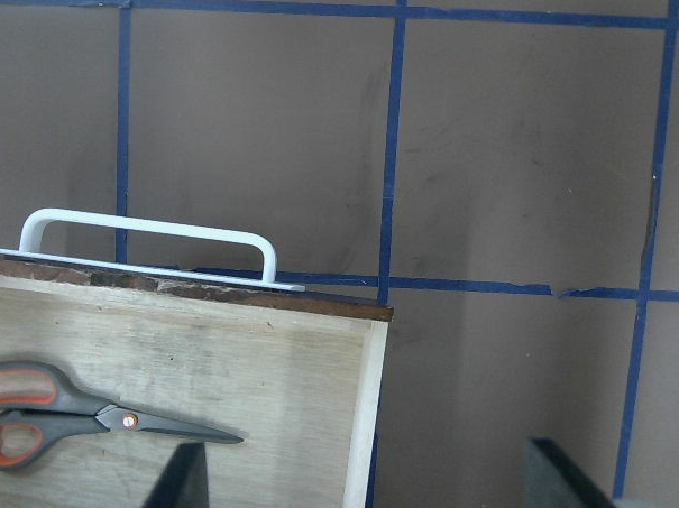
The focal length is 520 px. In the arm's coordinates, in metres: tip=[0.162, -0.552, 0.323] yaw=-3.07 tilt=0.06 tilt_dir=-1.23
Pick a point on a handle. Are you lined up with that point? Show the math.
Handle: pixel (11, 384)
Where the gripper would land: (346, 328)
Gap right in the image ≈ -0.243 m
Gap up in the image ≈ -0.036 m
Image right, in the arm's axes = (cos(yaw), sin(yaw)) = (cos(-3.07), sin(-3.07)) = (-0.997, -0.072)
Image up, in the arm's axes = (-sin(yaw), cos(yaw)) = (0.072, -0.997)
Move = gap right * image right + gap up * image up = -0.243 * (-0.997, -0.072) + (-0.036) * (0.072, -0.997) = (0.240, 0.053) m
Goal = tip + move = (0.162, -0.552) + (0.240, 0.053) = (0.402, -0.499) m
Length of the move = sqrt(0.240^2 + 0.053^2) = 0.246 m
Lined up (within 0.02 m)? 0.246 >= 0.02, so no
